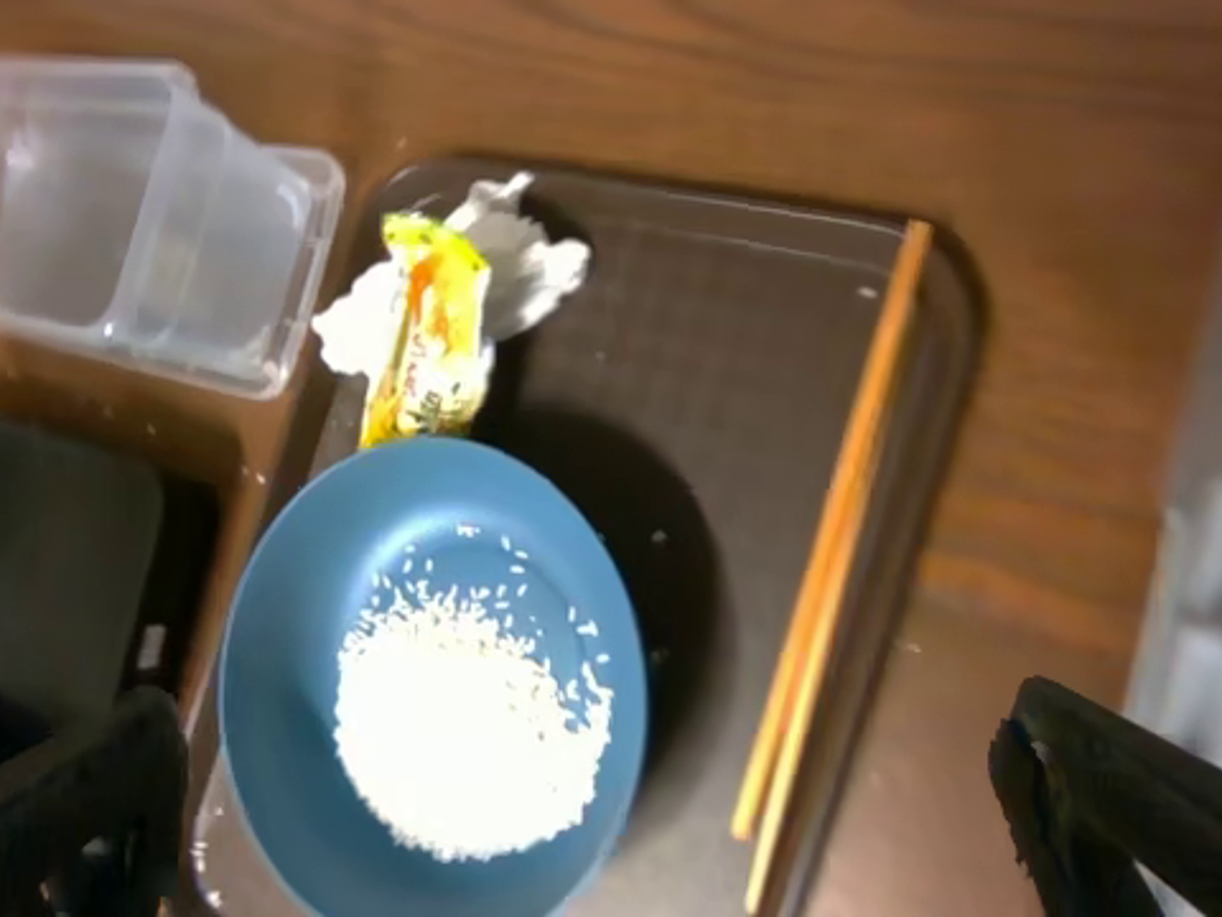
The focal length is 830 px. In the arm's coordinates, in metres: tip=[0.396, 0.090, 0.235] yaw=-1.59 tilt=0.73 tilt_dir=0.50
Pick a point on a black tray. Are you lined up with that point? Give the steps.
Black tray: pixel (673, 393)
Going straight down, the gripper lands at: (839, 661)
Error right in the picture ≈ -0.064 m
Error up in the picture ≈ 0.110 m
Picture right, in the arm's axes = (cos(yaw), sin(yaw)) = (cos(-1.59), sin(-1.59)) = (-0.019, -1.000)
Picture up, in the arm's axes = (-sin(yaw), cos(yaw)) = (1.000, -0.019)
Move = error right × picture right + error up × picture up = -0.064 × (-0.019, -1.000) + 0.110 × (1.000, -0.019) = (0.111, 0.062) m
Goal = tip + move = (0.396, 0.090) + (0.111, 0.062) = (0.507, 0.152) m
Distance to move = √(0.111² + 0.062²) = 0.127 m
Lined up (within 0.02 m)? 0.127 ≥ 0.02, so no
